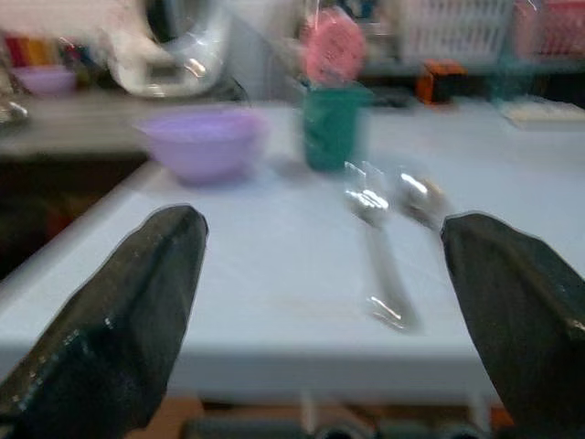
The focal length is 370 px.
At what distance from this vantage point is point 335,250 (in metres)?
0.29

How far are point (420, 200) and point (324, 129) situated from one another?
0.434 feet

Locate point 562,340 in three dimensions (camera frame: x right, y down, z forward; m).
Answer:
(0.043, 0.020, 0.059)

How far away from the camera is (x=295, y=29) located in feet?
3.23

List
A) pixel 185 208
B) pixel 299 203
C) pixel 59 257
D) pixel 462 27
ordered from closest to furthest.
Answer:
1. pixel 185 208
2. pixel 59 257
3. pixel 299 203
4. pixel 462 27

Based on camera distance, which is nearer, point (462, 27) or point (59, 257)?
point (59, 257)

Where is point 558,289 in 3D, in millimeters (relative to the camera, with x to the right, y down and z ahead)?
(45, 13, 63)

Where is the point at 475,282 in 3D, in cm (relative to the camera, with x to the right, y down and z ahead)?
(4.2, 1.6, 8.6)

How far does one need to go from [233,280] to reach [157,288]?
18.9 cm

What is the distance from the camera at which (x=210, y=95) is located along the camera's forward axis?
969 mm

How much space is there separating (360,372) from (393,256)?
0.315 feet

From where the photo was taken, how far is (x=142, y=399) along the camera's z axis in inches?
2.67

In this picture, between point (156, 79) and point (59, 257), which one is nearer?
point (59, 257)

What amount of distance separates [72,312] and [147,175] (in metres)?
0.43

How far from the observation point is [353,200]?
0.37 metres

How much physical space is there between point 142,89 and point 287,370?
88.6cm

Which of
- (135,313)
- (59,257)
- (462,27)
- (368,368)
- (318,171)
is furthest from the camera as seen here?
(462,27)

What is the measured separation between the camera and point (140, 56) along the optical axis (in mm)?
935

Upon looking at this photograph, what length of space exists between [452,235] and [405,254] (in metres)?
0.19

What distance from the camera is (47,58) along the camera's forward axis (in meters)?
1.11

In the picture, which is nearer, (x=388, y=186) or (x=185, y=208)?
(x=185, y=208)

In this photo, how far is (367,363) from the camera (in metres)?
0.21

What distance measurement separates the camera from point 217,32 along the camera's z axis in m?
0.94
